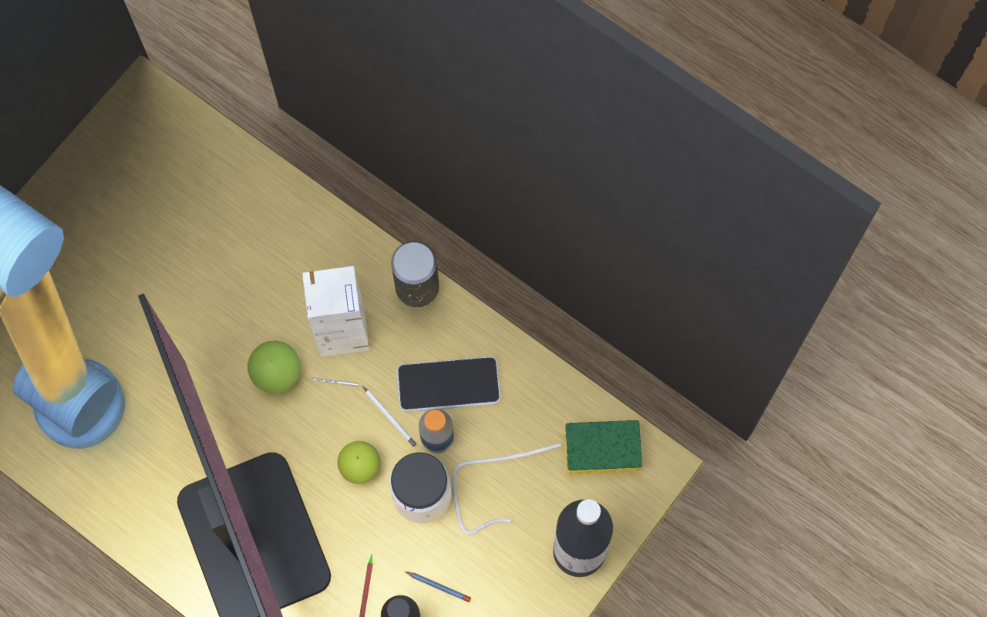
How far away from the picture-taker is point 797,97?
141.67 inches

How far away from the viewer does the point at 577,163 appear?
2.76 meters

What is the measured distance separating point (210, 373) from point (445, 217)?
85.6 centimetres

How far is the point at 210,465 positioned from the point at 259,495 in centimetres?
39.4

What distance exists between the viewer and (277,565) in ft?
8.64

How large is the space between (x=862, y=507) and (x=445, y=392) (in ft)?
3.33

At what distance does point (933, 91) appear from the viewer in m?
3.60

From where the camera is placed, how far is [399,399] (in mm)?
2709

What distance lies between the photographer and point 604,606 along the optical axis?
10.844 ft

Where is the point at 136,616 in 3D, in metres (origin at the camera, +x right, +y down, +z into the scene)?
(-0.642, 0.553, 3.304)

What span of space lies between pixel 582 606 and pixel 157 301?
2.557 ft

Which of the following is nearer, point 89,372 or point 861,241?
point 89,372

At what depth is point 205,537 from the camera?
2647 mm

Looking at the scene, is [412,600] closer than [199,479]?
Yes

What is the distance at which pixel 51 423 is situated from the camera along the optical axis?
267.3cm

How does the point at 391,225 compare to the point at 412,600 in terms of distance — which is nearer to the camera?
the point at 412,600

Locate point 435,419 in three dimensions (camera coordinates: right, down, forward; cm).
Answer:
(-8.2, 15.6, 260.0)
